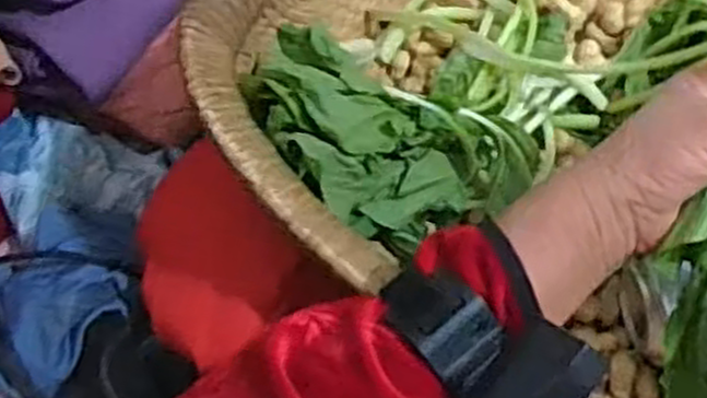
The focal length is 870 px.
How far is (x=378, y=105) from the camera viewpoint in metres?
0.474

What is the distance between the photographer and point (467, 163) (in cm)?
52.0

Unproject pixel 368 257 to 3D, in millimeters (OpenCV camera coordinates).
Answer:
(8, 30, 440)

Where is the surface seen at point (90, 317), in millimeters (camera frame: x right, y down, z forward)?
(-169, 77, 554)

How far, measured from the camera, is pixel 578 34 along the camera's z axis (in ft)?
1.988

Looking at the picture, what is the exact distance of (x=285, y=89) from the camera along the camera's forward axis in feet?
1.515

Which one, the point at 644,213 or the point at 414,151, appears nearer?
the point at 644,213

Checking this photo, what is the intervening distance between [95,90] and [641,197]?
44.1 cm

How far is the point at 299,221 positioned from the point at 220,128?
0.060m

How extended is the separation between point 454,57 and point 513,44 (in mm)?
47

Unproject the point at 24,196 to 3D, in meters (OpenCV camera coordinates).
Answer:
(-0.247, -0.001, 0.653)

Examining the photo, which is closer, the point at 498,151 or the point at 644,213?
the point at 644,213

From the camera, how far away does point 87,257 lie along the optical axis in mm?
566

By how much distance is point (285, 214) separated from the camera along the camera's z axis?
430mm

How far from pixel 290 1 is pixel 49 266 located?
9.10 inches

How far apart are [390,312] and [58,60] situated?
391mm

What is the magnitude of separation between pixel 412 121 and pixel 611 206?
0.138 m

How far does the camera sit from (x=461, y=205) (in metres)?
0.521

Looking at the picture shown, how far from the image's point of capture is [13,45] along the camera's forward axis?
627 millimetres

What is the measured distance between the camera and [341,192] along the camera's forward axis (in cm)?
47.5
